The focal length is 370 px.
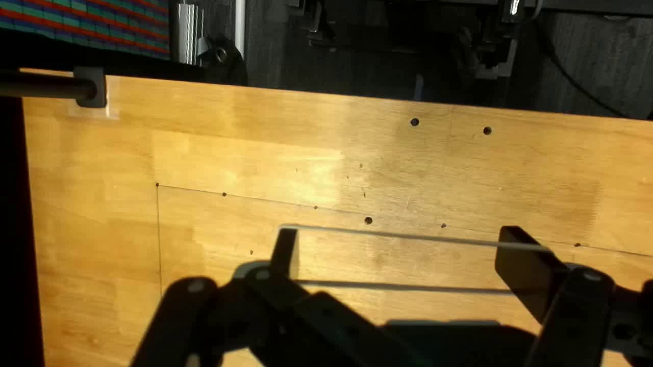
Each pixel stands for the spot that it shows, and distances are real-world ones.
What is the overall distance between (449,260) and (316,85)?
898mm

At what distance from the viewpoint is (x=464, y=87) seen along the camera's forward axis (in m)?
1.130

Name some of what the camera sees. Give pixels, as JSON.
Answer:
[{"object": "rubber band", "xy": [408, 236]}]

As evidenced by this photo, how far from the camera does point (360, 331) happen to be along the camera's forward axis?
0.084 metres

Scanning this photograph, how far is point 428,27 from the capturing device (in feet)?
3.663

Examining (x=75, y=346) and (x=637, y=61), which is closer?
(x=75, y=346)

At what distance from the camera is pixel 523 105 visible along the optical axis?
1119 millimetres

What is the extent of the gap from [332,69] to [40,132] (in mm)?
842

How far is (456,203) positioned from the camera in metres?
0.445

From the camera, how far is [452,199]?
0.445m

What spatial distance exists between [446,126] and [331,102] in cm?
13.8

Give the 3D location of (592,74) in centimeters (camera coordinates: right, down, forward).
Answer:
(74.9, -31.6, 106.5)

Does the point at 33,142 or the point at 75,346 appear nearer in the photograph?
the point at 33,142

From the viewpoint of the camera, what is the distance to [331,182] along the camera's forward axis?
0.474 metres

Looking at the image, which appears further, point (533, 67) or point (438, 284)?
point (533, 67)

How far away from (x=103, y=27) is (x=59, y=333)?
27.23 inches

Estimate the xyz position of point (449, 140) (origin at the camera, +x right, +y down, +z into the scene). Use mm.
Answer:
(140, -51, 432)

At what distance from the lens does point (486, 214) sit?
44.0 cm
